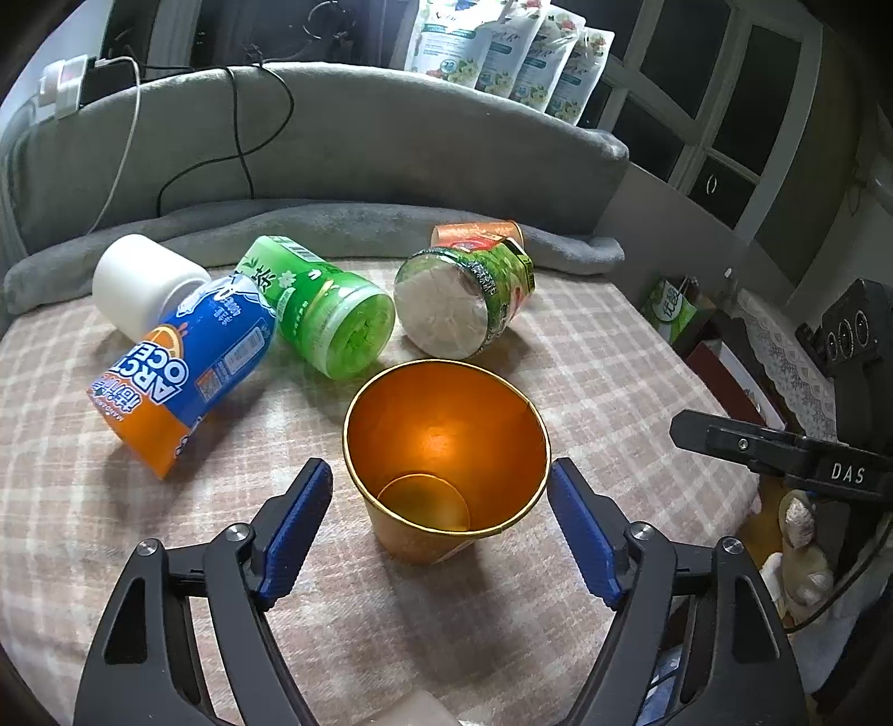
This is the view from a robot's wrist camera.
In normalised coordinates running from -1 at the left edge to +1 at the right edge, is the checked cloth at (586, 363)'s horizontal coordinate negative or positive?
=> positive
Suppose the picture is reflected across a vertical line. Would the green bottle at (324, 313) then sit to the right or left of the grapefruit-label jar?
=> right
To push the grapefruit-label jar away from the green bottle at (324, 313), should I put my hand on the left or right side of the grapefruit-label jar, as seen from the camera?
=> left
